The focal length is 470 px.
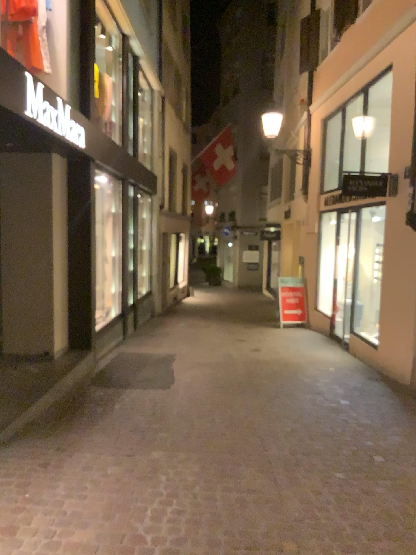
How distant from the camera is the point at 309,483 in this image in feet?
10.8

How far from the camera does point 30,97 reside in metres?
4.13

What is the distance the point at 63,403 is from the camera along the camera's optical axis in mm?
4719

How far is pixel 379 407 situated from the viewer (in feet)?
16.2

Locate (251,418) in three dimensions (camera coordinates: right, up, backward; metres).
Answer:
(0.43, -1.44, -4.58)

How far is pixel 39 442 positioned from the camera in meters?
3.76

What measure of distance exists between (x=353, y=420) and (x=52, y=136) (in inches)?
163

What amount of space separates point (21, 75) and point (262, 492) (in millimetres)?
3643

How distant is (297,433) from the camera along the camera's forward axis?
13.8 feet

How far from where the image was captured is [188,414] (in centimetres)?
465

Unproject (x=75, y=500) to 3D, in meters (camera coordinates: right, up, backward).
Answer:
(-0.82, -1.44, -2.93)

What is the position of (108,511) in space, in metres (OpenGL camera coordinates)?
(-0.60, -1.46, -2.84)

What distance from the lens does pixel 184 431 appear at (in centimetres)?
419

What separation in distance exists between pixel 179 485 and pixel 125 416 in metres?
1.44

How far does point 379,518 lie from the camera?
288 centimetres
